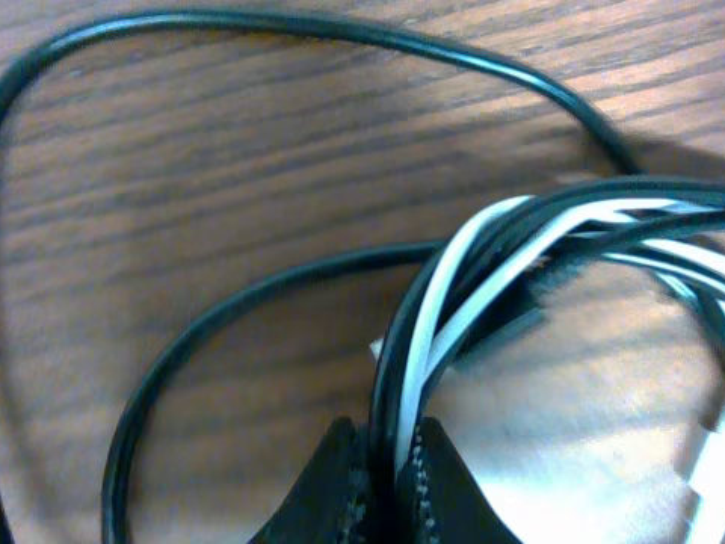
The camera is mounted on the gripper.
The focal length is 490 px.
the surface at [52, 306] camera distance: 0.103 metres.
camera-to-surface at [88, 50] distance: 0.104 metres.
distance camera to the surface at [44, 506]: 0.102 metres.
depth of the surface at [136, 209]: 0.104 metres.
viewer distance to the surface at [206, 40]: 0.105 metres.
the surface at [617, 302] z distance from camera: 0.106 metres.
